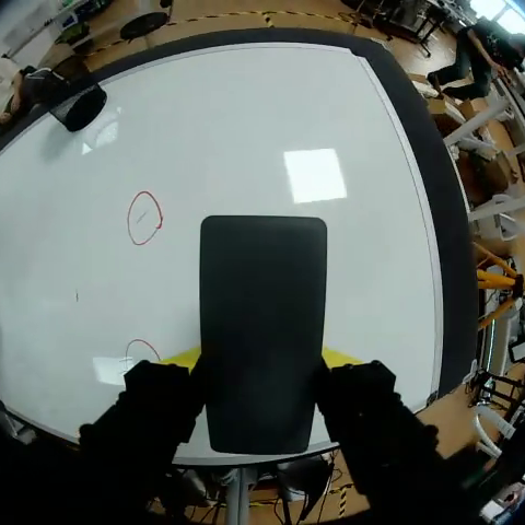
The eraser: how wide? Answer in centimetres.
4.9

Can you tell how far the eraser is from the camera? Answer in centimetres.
8.6

